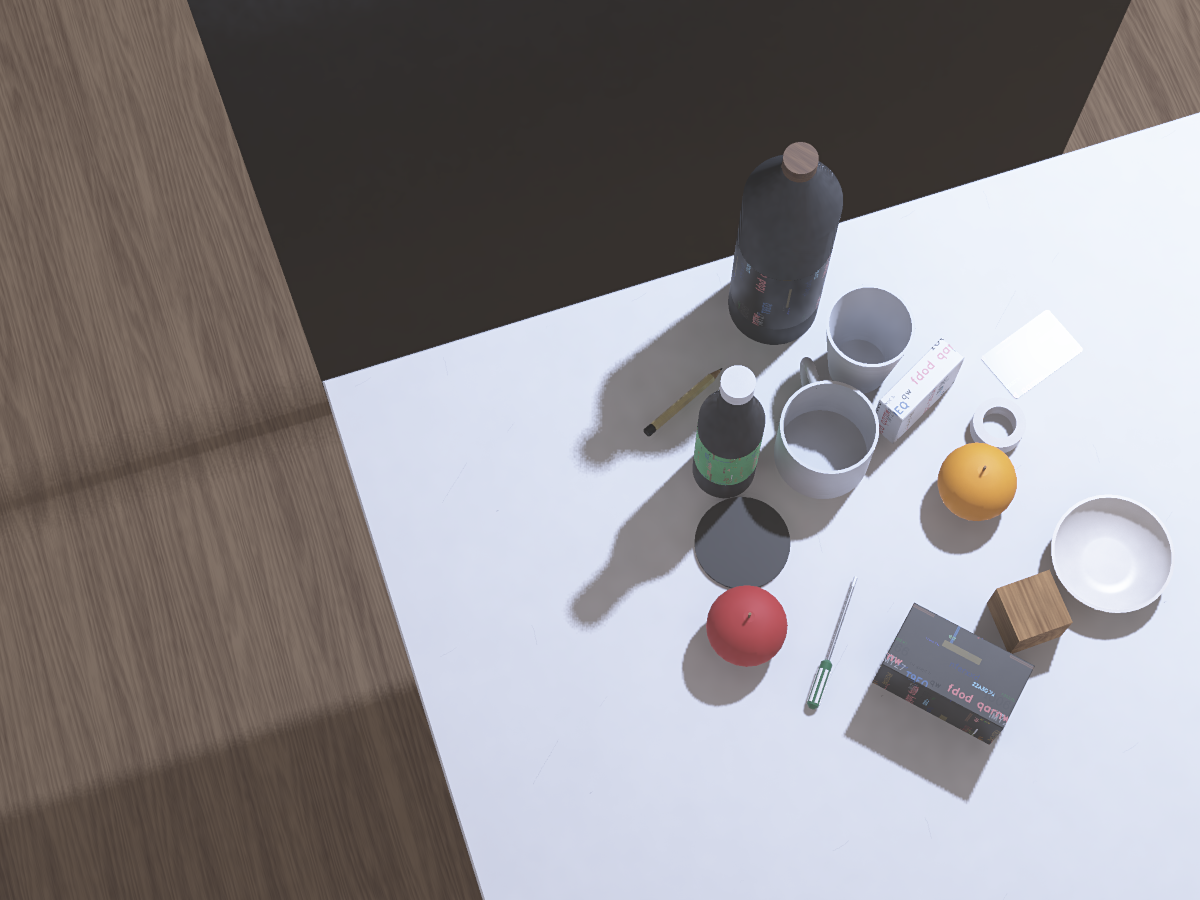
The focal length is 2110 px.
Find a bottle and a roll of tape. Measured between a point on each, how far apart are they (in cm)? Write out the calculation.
Bottle: at (784, 245), depth ≈ 184.0 cm
Roll of tape: at (1004, 410), depth ≈ 202.0 cm
Difference across the image ≈ 26.6 cm
Depth difference = 202.0 - 184.0 = 18.0 cm
Straight-line distance = √(difference across the image² + depth difference²) = √(26.6² + 18.0²) = 32.1 cm
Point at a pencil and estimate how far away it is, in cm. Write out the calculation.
Pixel: (681, 403)
Edges: (645, 433), (722, 368)
Span in the image = √((722 - 645)² + (433 - 368)²) = 101 px
Real span ≈ 10.0 cm
Depth = focal length · real span / span in the image = 2110 · 10.0 / 101 = 208.9 cm
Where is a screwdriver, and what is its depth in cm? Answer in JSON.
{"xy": [826, 663], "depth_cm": 194.0}
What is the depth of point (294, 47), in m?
1.963
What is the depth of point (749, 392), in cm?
179.3
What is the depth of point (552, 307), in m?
2.734
